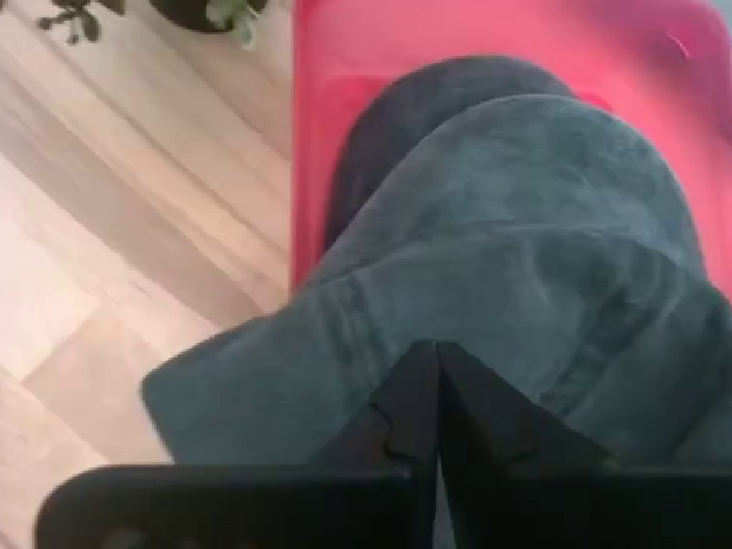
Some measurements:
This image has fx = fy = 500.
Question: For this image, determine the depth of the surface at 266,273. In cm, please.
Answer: 24.1 centimeters.

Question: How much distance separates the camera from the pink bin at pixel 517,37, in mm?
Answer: 271 millimeters.

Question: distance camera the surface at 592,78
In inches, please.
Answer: 10.9 inches.

